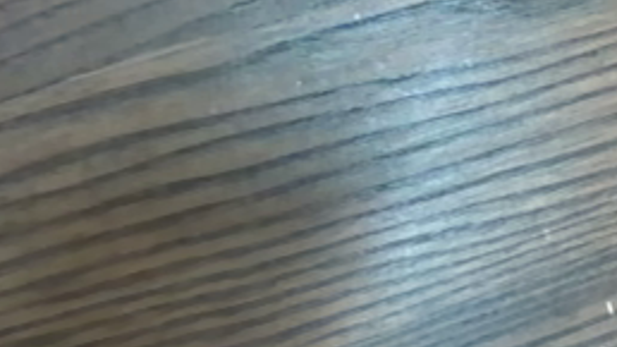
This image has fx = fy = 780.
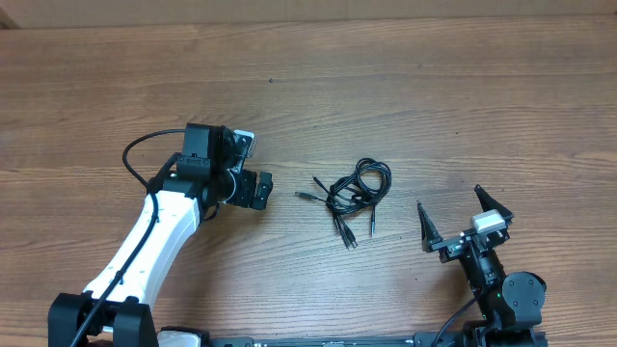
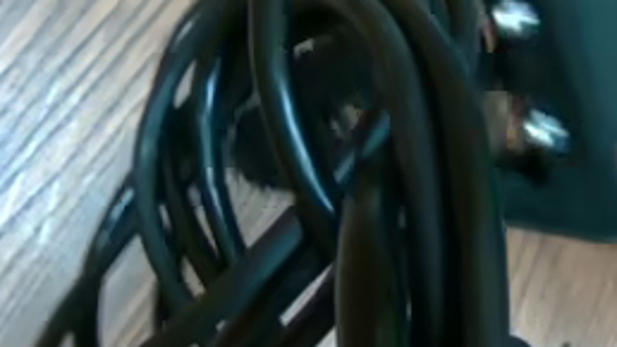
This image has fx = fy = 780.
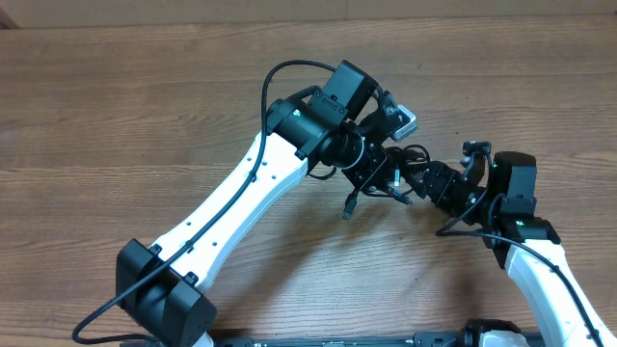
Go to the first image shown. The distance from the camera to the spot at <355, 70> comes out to 6.8in.
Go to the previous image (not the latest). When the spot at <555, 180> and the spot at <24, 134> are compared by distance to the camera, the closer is the spot at <555, 180>.
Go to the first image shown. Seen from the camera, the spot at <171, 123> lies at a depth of 6.8in.
